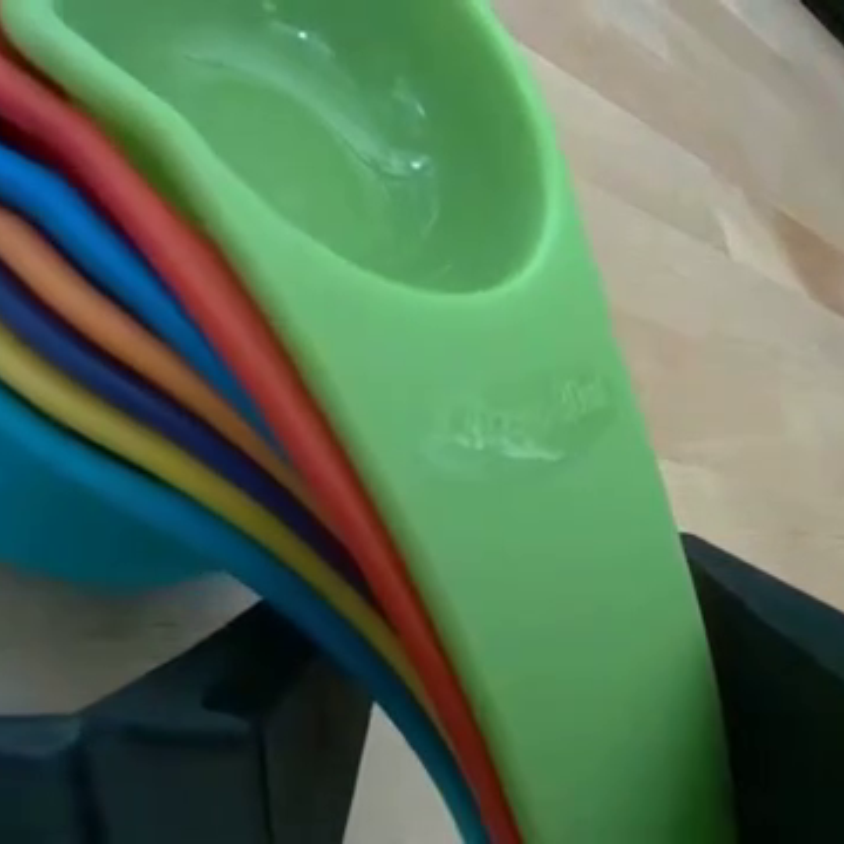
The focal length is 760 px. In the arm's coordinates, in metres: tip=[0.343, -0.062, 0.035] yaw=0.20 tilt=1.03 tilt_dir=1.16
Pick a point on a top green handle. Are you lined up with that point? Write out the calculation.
Top green handle: pixel (643, 589)
Going straight down, the gripper lands at: (349, 605)
Offset right in the image: about -0.016 m, ignoring height (the point only appears right of the landing spot because of the viewpoint)
Offset up in the image: about -0.011 m, ignoring height (the point only appears above the landing spot because of the viewpoint)
Image right, in the arm's axes = (cos(yaw), sin(yaw)) = (cos(0.20), sin(0.20)) = (0.980, 0.199)
Image up, in the arm's axes = (-sin(yaw), cos(yaw)) = (-0.199, 0.980)
Move = offset right * image right + offset up * image up = -0.016 * (0.980, 0.199) + (-0.011) * (-0.199, 0.980) = (-0.013, -0.014) m
Target = tip + move = (0.343, -0.062) + (-0.013, -0.014) = (0.330, -0.076) m
Length of the move = sqrt((-0.013)^2 + (-0.014)^2) = 0.019 m
Lined up (within 0.02 m)? 0.019 < 0.02, so yes
